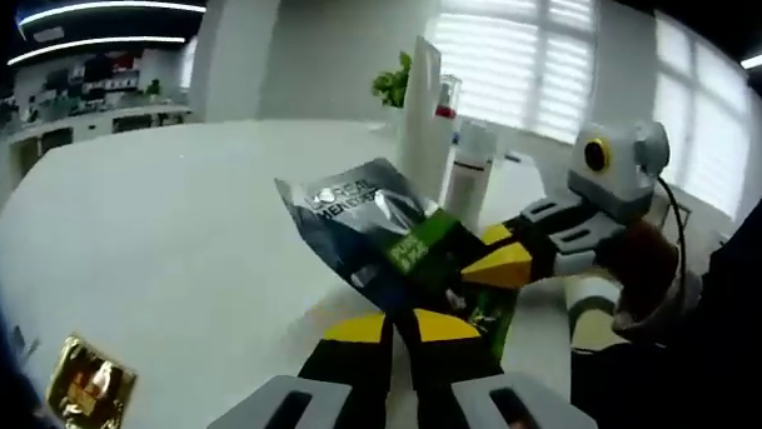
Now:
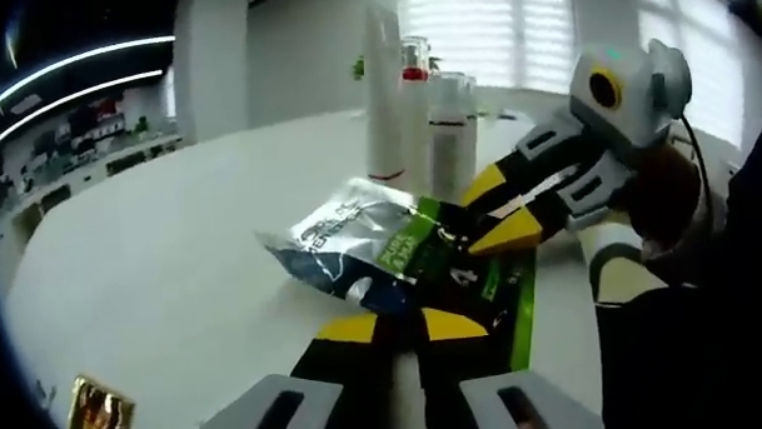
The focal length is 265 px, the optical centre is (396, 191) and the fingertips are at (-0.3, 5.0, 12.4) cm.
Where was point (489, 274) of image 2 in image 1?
[476, 306]
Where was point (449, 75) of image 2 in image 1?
[477, 122]
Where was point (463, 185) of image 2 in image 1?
[472, 222]
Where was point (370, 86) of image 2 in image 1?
[407, 119]
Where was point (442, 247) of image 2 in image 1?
[443, 262]
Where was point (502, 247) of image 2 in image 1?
[493, 278]
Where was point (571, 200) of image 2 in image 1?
[560, 243]
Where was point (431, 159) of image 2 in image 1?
[448, 195]
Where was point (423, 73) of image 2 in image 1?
[452, 112]
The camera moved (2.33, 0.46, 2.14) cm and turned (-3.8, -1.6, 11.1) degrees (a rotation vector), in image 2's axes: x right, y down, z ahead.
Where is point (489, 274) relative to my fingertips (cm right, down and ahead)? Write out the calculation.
In image 1: (476, 306)
Lens distortion: too large to triangulate
Depth by eye ~ 14.5 cm
Right of the camera ~ 5.5 cm
Down from the camera ~ 4.9 cm
Offset = (right, down, depth) - fingertips = (5.5, 4.9, 14.5) - (-0.3, 5.0, 12.4) = (5.8, -0.1, 2.1) cm
Is that point where the fingertips would close? no
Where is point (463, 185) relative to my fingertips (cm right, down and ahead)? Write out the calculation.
In image 1: (472, 222)
Lens distortion: small
With the camera's turn undone = (472, 222) rotated by (3.8, 1.6, -11.1) degrees = (483, 189)
Disparity in x = 483 - 463 = 20 px
Pixels from centre = 483 - 396 = 87 px
Depth = (focal length * move right - pixels from centre * move ahead) / disparity = (265 * 2.33 - 87 * 2.14) / 20 = (617.45 - 186.18) / 20 = 431.27 / 20 = 21.6 cm
Right of the camera = (x - centre x) * depth / focal length = (463 - 396) * 21.6 / 265 = 5.5 cm
Down from the camera = (y - centre y) * depth / focal length = (185 - 191) * 21.6 / 265 = -0.5 cm
Offset = (right, down, depth) - fingertips = (5.5, -0.5, 21.6) - (-0.3, 5.0, 12.4) = (5.8, -5.5, 9.2) cm
Is that point where the fingertips would close? no
